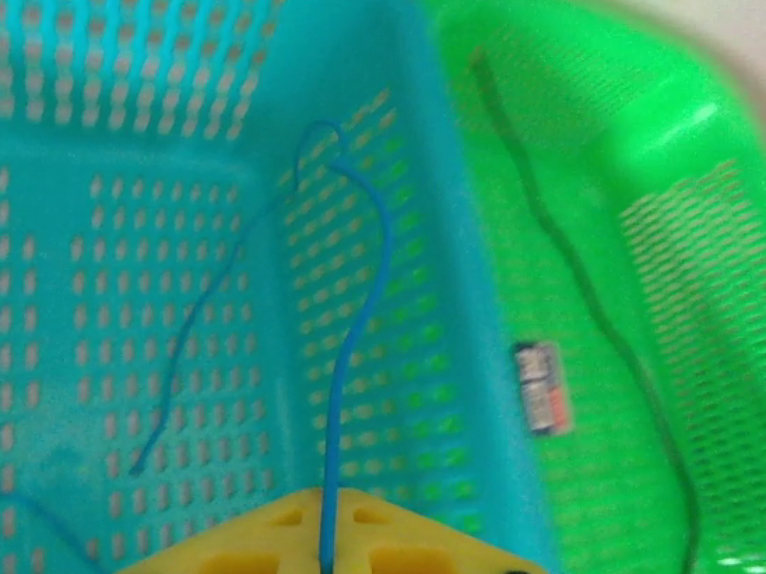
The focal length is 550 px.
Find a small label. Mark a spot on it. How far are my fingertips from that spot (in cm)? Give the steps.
Where the fingertips would meet: pixel (328, 517), depth: about 9.4 cm
Small label: pixel (544, 391), depth: about 32.1 cm
Forward = object depth - fingertip depth = 32.1 - 9.4 = 22.7 cm
Right of the fingertips: about 13.0 cm
Down from the fingertips: about 1.1 cm
Distance = sqrt(forward^2 + right^2 + down^2) = sqrt(22.7^2 + 13.0^2 + 1.1^2) = 26.2 cm
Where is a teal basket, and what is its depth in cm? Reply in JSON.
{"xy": [81, 138], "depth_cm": 23.8}
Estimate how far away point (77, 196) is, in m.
0.235
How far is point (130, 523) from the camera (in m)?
0.209
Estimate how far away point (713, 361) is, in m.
0.340
